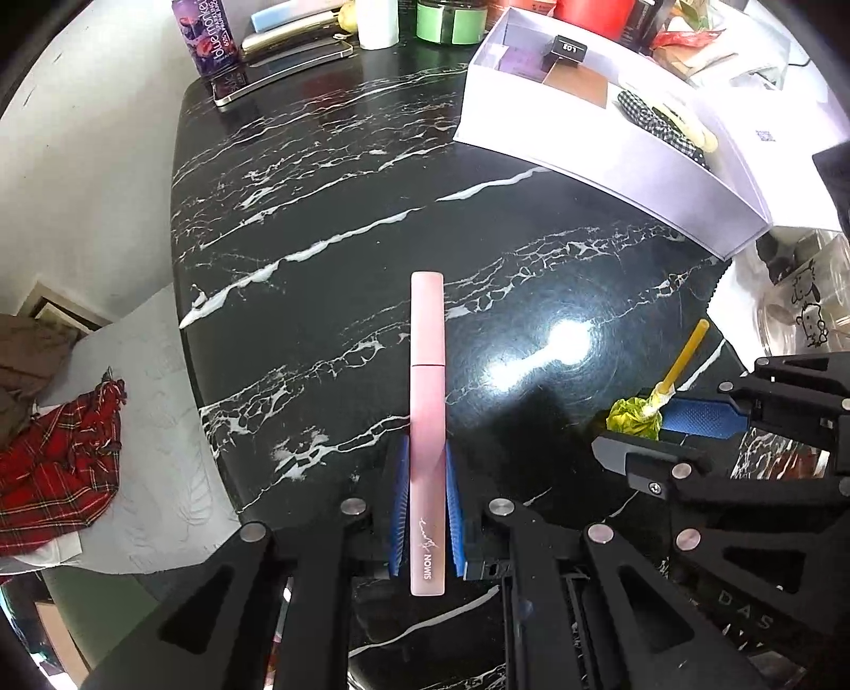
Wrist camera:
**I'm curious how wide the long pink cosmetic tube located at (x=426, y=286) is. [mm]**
13mm

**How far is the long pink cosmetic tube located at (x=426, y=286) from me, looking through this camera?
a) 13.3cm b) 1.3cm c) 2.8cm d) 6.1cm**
a)

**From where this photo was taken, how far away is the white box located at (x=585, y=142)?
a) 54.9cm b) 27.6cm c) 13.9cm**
c)

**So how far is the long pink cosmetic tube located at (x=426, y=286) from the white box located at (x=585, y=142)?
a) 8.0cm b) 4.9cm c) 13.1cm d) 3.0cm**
c)

